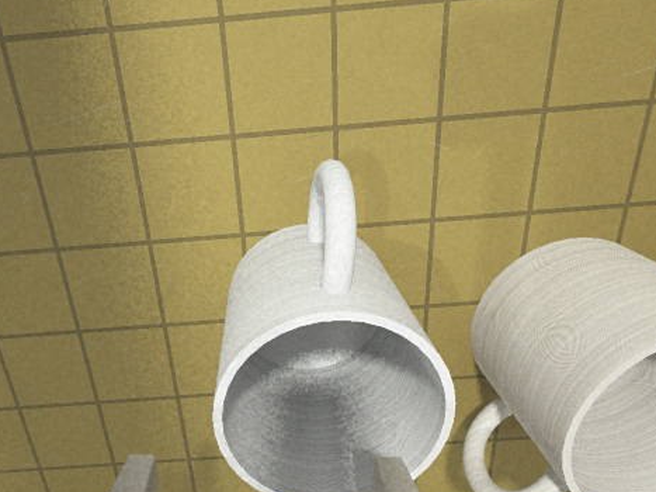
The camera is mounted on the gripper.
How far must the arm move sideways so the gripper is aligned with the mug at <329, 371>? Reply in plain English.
It comes to 3 centimeters right.
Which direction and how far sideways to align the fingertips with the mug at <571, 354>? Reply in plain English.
It's 11 centimeters right.
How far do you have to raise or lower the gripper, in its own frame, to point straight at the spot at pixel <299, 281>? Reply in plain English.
3 centimeters up.
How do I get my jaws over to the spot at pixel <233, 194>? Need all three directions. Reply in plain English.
Roughly 1 centimeter left, 5 centimeters up and 12 centimeters forward.
